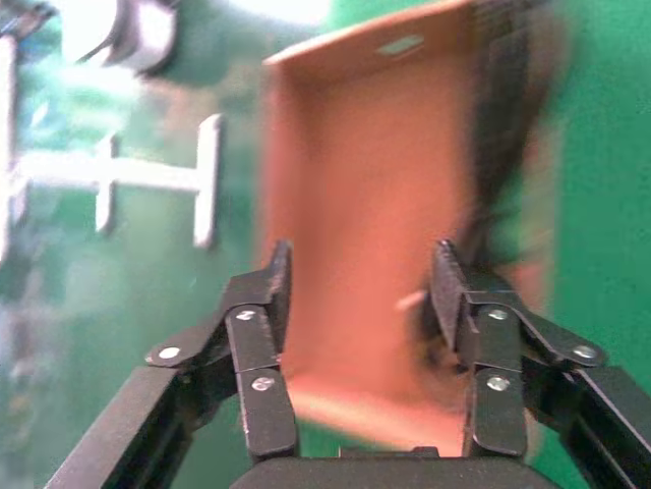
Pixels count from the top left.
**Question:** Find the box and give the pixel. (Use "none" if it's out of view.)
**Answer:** (361, 183)

